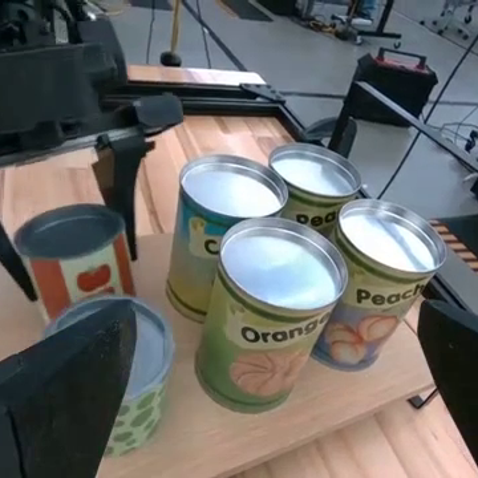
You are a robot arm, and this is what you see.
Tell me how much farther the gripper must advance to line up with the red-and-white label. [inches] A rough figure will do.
5
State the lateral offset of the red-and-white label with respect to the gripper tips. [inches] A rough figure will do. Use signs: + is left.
+4
